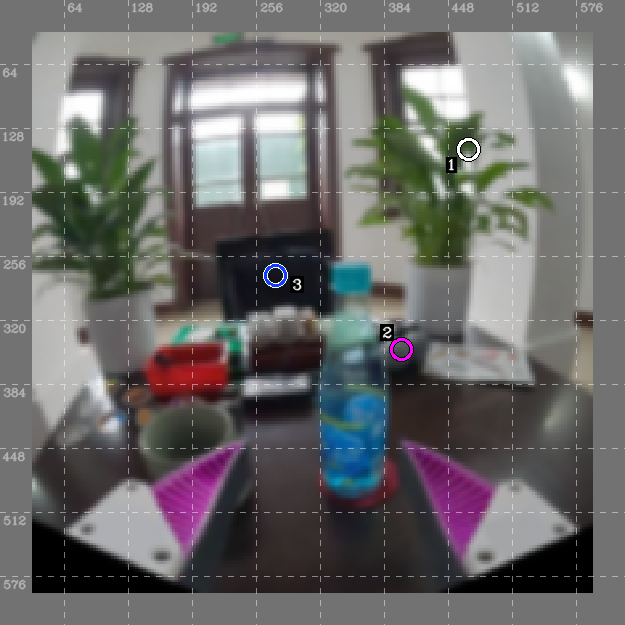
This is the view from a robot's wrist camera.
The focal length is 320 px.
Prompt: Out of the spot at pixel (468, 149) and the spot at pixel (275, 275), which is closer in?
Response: spot at pixel (468, 149)

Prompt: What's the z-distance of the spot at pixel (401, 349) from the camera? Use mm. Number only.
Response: 519

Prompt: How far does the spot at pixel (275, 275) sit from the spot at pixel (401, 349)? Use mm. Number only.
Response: 653

